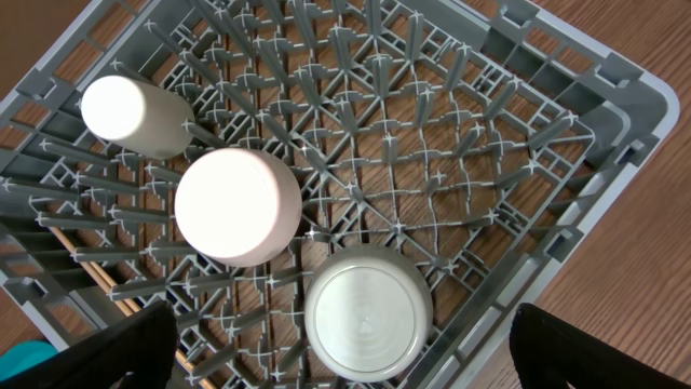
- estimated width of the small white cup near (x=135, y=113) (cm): 6.2
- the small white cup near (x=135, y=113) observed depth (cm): 30.3
